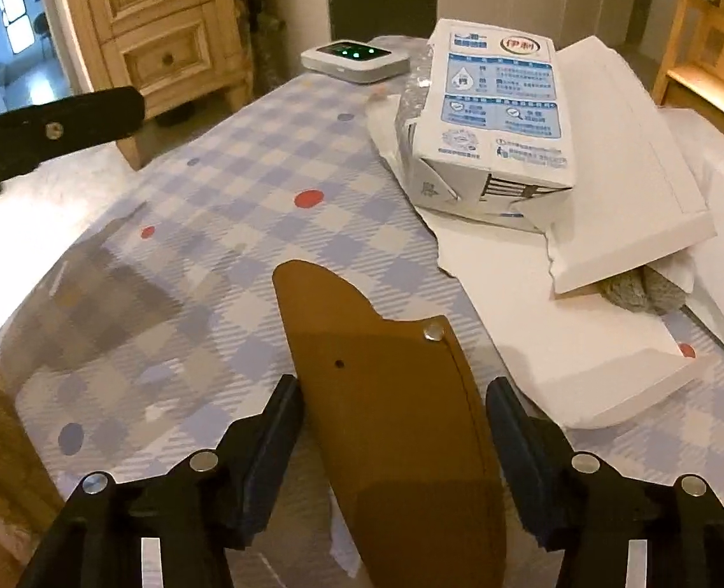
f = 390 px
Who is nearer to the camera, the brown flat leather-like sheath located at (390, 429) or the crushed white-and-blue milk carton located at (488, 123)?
the brown flat leather-like sheath
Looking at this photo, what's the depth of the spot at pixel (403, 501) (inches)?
3.9 inches
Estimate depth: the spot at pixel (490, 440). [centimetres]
10.8 centimetres
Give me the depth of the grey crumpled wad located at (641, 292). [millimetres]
132 millimetres
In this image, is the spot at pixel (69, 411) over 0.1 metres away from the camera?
yep
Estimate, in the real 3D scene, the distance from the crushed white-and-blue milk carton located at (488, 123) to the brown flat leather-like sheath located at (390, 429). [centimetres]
12.6 centimetres
